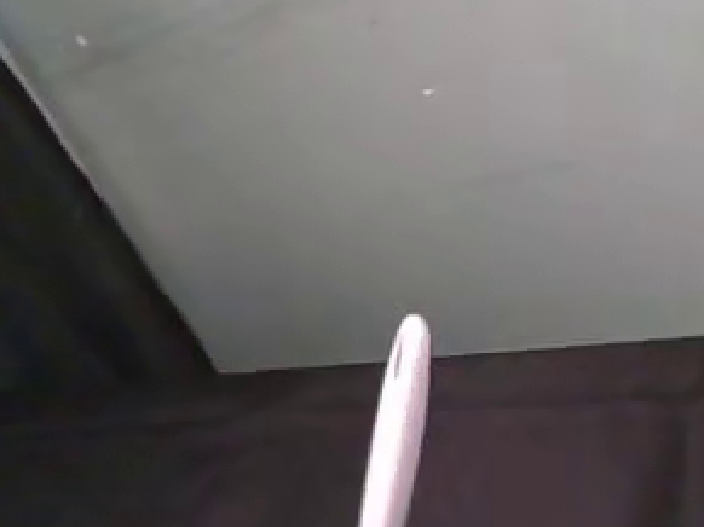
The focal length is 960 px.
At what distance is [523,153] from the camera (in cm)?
78.8

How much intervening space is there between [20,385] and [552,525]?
78.6cm

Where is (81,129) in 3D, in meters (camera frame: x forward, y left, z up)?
(1.000, 0.278, 0.139)

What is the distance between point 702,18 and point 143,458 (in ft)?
1.57

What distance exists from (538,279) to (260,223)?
28.9 cm

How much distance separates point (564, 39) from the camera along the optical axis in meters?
0.71

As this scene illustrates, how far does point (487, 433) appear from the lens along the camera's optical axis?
0.45 m

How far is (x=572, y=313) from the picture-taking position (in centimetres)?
87.0

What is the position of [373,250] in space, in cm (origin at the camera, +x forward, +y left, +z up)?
(92.7, -2.2, 1.3)

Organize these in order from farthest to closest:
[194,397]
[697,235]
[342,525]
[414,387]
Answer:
[697,235]
[194,397]
[342,525]
[414,387]

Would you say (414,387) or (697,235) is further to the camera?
(697,235)

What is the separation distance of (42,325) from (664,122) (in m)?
0.68

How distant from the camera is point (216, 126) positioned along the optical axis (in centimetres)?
91.6

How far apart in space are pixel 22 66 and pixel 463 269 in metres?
0.49

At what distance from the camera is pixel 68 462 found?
24.29 inches

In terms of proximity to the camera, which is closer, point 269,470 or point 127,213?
point 269,470

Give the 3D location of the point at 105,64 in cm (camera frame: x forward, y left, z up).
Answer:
(92.9, 23.6, 19.2)

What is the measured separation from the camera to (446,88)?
78.2 cm

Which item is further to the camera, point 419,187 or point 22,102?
point 22,102

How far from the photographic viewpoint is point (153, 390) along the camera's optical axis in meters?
0.64

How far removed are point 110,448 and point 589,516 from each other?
334 millimetres

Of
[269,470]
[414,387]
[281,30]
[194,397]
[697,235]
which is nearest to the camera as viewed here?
[414,387]

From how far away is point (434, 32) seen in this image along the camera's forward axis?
75.6 centimetres
